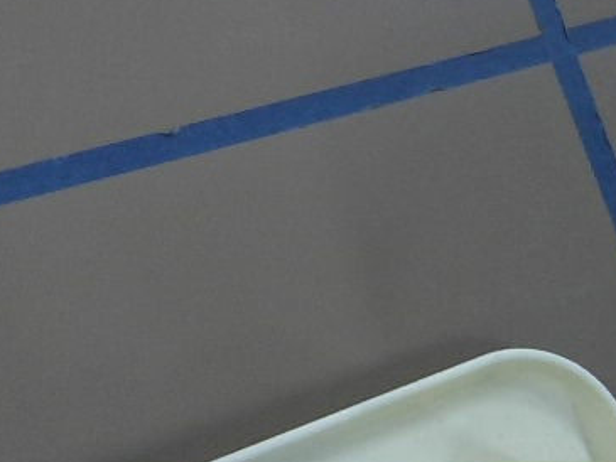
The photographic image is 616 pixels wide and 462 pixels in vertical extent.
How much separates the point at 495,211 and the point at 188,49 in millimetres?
111

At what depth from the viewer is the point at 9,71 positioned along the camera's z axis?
241 mm

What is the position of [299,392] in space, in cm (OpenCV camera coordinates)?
(-0.2, 4.7, 23.5)

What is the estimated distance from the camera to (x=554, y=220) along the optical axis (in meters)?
0.251

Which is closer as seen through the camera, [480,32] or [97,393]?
[97,393]

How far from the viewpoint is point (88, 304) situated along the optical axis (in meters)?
0.233

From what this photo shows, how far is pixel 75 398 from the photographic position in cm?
22.8

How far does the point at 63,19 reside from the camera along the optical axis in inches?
9.66

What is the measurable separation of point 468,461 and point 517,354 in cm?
3.5

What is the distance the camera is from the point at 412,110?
0.827 ft

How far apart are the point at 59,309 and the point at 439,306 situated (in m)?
0.112

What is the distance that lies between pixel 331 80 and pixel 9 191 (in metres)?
0.102

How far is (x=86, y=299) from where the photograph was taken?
23.3 centimetres

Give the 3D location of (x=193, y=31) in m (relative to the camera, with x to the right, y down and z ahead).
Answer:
(-0.036, -0.064, 0.249)

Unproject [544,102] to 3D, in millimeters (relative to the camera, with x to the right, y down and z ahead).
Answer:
(80, -43, 257)

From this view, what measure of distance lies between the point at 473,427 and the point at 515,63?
11.9 centimetres

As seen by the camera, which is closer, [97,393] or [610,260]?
[97,393]

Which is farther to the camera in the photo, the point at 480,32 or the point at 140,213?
the point at 480,32

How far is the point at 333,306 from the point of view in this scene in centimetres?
23.9

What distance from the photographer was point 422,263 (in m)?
0.244

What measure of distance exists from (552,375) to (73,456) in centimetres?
14.0
